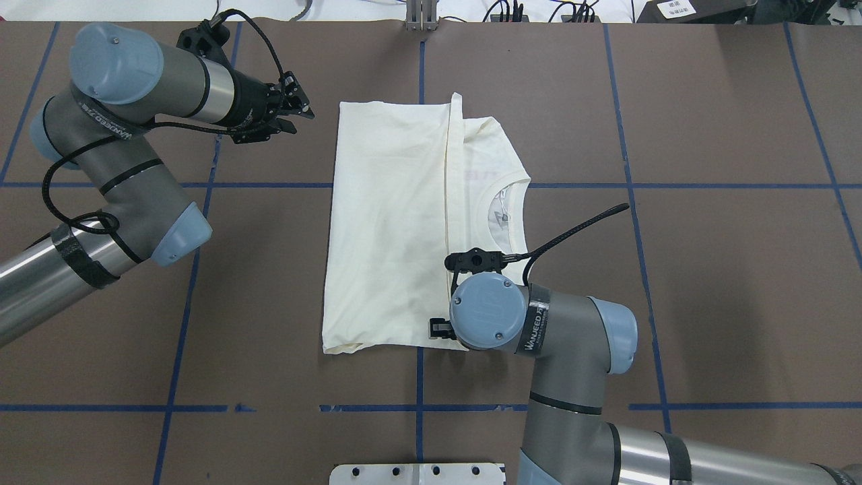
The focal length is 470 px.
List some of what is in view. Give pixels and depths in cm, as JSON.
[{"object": "grey aluminium frame post", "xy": [421, 15], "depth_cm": 99.1}]
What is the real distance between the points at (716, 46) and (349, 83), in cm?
79.9
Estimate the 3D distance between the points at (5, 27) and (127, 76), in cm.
90.2
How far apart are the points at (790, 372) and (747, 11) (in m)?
0.869
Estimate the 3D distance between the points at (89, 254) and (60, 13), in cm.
104.5
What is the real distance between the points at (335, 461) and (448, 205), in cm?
46.8
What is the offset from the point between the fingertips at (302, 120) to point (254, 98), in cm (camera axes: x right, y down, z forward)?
-1.8, 1.1, -15.5
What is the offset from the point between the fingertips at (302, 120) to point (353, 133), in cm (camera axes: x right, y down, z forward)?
5.6, -1.6, 16.0
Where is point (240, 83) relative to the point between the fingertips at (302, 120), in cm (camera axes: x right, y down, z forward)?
-3.0, -0.2, -17.1
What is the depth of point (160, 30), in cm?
102.6
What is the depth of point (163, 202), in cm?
54.0
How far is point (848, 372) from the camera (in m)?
0.791
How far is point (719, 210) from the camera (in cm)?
89.2
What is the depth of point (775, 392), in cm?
77.6
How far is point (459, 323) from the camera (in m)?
0.477
